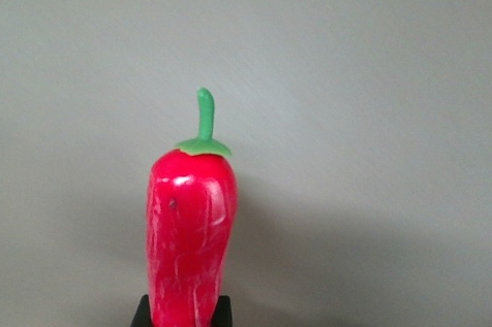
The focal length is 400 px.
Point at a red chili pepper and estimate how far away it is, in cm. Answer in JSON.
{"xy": [191, 194], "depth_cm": 10.7}
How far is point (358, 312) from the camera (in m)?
0.192
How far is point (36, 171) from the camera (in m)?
0.212
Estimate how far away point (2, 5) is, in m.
0.213
